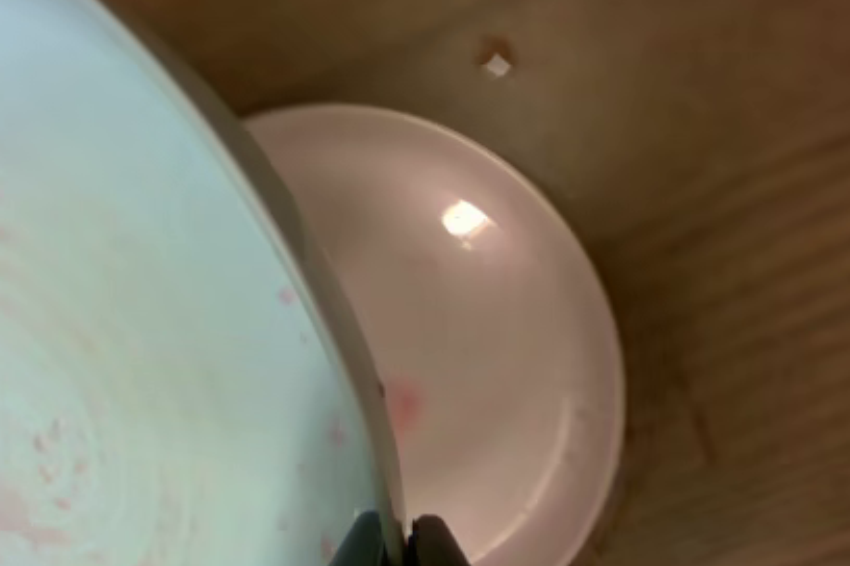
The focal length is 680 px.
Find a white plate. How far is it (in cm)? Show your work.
Pixel: (461, 267)
Edges: (385, 111), (570, 561)
Size in the image = √((570 − 385)² + (561 − 111)²) = 487 px
Actual size ≈ 16.3 cm
Depth = focal length × actual size ÷ size in the image = 680 × 16.3 ÷ 487 = 22.8 cm
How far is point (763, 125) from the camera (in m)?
0.209
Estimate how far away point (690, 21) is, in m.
0.209
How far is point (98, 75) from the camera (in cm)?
10.9
